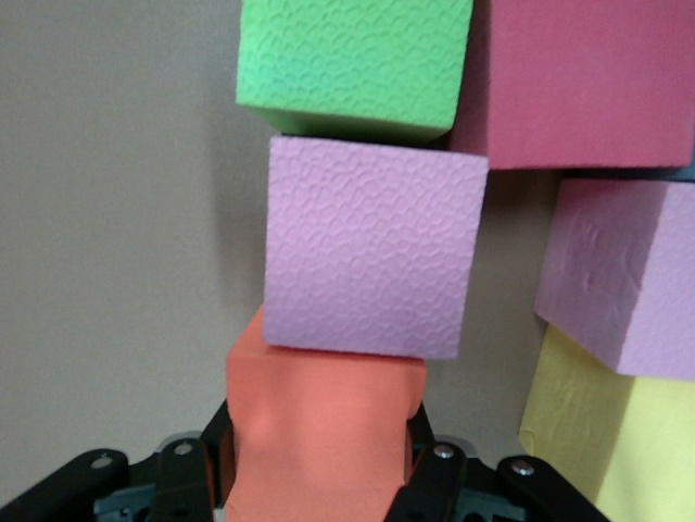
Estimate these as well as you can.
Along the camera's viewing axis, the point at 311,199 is 11.5 cm out.
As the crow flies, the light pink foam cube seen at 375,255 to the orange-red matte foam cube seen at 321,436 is 5.9 cm.
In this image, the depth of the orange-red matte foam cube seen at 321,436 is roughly 13.0 cm.
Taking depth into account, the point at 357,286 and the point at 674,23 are 10.9 cm apart.
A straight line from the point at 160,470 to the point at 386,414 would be 6.4 cm long.
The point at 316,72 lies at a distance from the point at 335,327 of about 7.0 cm.
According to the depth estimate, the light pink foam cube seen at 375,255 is 11.9 cm from the camera.
